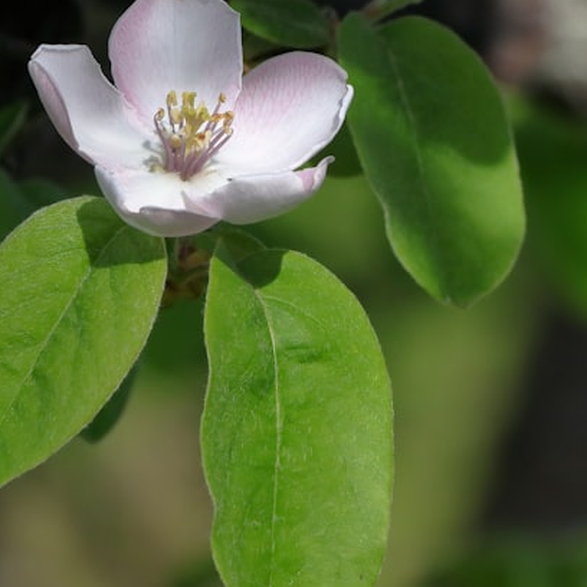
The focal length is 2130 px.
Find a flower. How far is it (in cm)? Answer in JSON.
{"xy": [192, 117], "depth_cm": 32.2}
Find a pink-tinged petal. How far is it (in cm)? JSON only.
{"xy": [176, 48], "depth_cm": 32.3}
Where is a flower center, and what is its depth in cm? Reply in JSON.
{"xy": [190, 133], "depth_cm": 32.1}
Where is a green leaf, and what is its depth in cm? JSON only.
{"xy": [39, 344], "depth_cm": 29.1}
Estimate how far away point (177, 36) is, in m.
0.322
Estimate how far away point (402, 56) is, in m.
0.331
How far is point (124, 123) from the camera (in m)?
0.325
